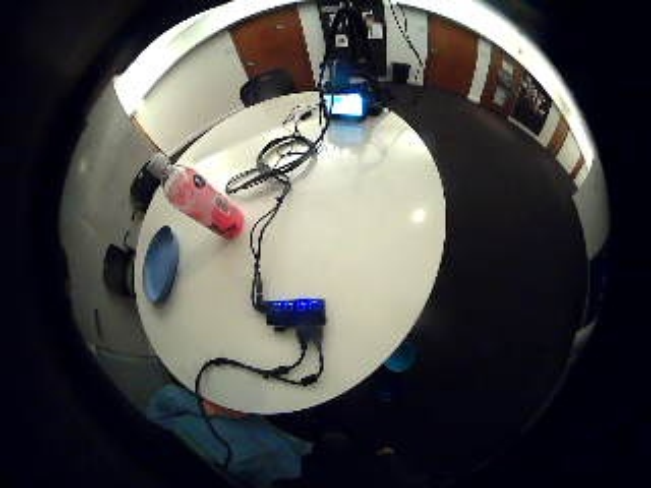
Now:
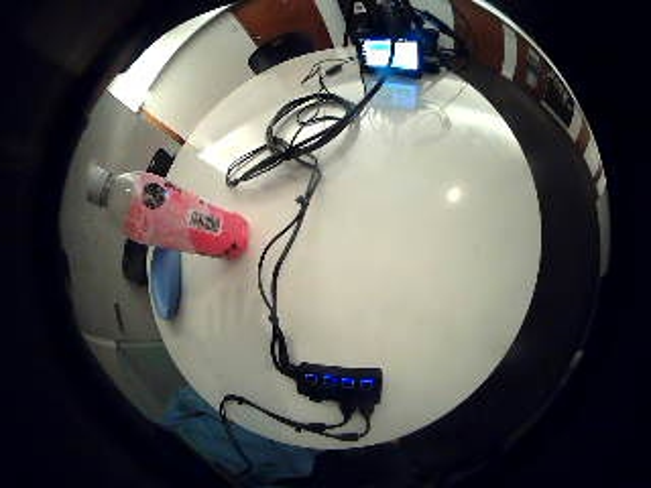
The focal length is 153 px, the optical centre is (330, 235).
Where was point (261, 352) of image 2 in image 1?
[242, 305]
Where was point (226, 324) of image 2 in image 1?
[219, 288]
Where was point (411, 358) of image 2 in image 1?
[347, 289]
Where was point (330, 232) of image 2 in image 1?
[294, 218]
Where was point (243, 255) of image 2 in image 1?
[237, 237]
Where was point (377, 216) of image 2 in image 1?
[321, 208]
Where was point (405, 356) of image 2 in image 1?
[342, 288]
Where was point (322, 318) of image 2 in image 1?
[288, 267]
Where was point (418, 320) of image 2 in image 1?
[346, 262]
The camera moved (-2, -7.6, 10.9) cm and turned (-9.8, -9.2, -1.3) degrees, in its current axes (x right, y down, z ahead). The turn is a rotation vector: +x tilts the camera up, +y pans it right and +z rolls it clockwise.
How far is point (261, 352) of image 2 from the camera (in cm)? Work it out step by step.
Same point in image 1: (242, 305)
Lens distortion: too large to triangulate
Depth by eye ≈ 15.0 cm
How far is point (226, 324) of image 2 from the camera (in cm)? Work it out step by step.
Same point in image 1: (219, 288)
Lens distortion: too large to triangulate
Depth by eye ≈ 17.2 cm
